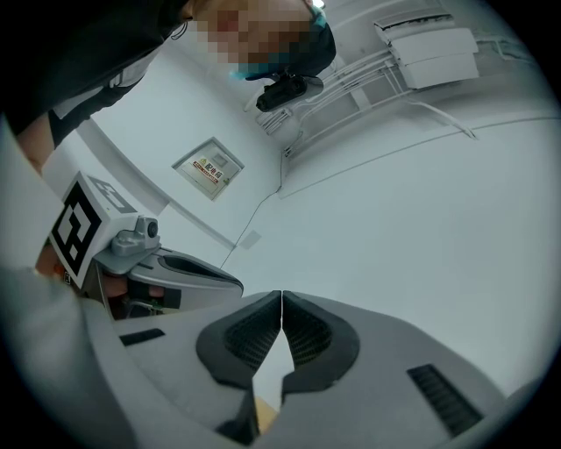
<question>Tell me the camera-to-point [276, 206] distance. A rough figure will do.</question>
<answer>The distance from the camera to point [276, 206] is 138 cm.</answer>
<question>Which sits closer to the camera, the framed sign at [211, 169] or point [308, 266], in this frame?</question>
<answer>The framed sign at [211, 169] and point [308, 266] differ in depth, and the closer of them is point [308, 266].</answer>
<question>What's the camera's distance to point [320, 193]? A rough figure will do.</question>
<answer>Point [320, 193] lies at roughly 98 cm from the camera.</answer>
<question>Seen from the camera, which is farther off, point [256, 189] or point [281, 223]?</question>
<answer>Between point [256, 189] and point [281, 223], the object deeper in the scene is point [256, 189].</answer>
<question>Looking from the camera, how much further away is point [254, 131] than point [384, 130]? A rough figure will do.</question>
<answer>The difference in camera distance, point [254, 131] minus point [384, 130], is 72 cm.</answer>
